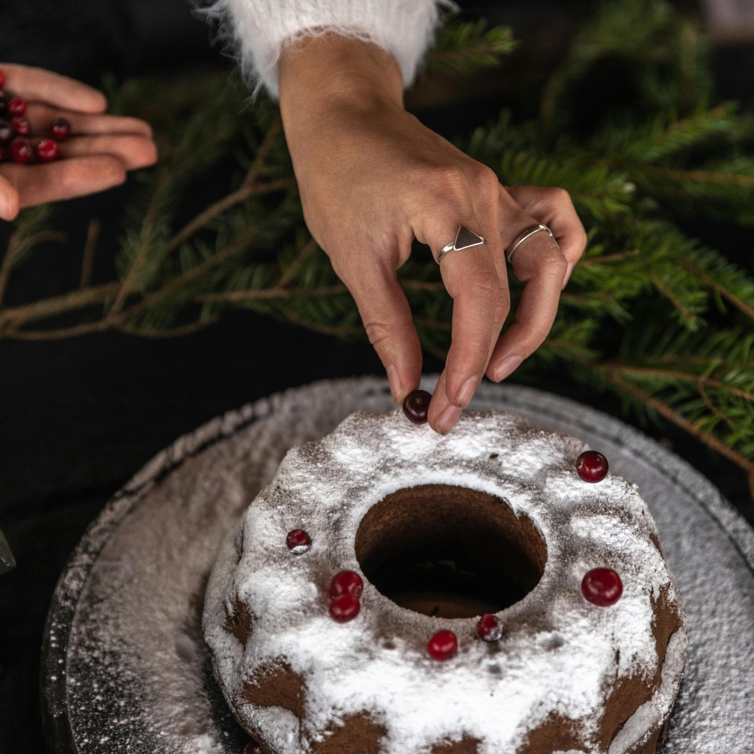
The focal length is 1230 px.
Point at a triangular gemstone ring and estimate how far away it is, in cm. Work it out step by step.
Position in the image: (461, 242)
Edge pixels: (437, 255), (479, 235)
Size in the image = √((479 - 437)² + (255 - 235)²) = 47 px
Real size ≈ 1.6 cm
Distance = focal length · real size / size in the image = 1230 · 1.6 / 47 = 41.9 cm
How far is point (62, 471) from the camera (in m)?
0.55
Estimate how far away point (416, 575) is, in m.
0.47
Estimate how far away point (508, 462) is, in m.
0.45
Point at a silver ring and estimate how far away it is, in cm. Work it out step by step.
Position in the image: (528, 236)
Edge pixels: (505, 253), (549, 228)
Size in the image = √((549 - 505)² + (253 - 228)²) = 51 px
Real size ≈ 1.9 cm
Distance = focal length · real size / size in the image = 1230 · 1.9 / 51 = 45.8 cm
